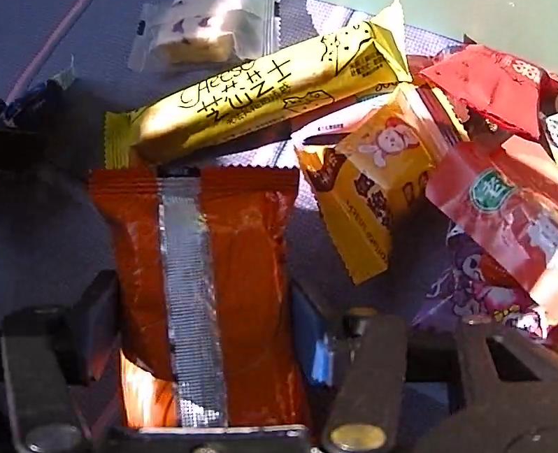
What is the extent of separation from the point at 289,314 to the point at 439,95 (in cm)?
10.2

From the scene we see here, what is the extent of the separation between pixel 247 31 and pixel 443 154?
99 millimetres

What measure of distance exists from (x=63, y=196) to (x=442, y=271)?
0.16m

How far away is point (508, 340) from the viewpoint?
0.09 meters

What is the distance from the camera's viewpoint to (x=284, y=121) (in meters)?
0.20

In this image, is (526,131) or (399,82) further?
(399,82)

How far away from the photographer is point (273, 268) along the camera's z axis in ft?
0.37

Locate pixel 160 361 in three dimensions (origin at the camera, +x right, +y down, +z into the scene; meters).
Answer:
(-0.024, 0.029, 0.107)

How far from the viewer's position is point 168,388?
10.6 cm

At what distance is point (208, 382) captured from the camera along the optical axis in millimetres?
106

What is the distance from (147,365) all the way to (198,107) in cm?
11.1

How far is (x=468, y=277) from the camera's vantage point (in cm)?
15.9

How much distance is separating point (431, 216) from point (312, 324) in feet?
0.32

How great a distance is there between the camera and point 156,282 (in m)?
0.11

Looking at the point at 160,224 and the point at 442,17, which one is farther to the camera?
the point at 442,17

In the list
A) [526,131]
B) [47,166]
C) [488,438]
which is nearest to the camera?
[488,438]

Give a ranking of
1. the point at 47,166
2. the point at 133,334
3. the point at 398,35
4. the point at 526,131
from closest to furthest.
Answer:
the point at 133,334 → the point at 526,131 → the point at 398,35 → the point at 47,166

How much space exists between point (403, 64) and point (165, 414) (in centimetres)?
14.0

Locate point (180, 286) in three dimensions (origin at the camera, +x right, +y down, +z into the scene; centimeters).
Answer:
(-2.0, 1.3, 10.8)

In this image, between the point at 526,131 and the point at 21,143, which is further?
the point at 21,143

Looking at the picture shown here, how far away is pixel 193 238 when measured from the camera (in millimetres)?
109

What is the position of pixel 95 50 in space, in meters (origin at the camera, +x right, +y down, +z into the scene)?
(-0.092, -0.088, 0.240)

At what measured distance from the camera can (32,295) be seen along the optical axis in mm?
199
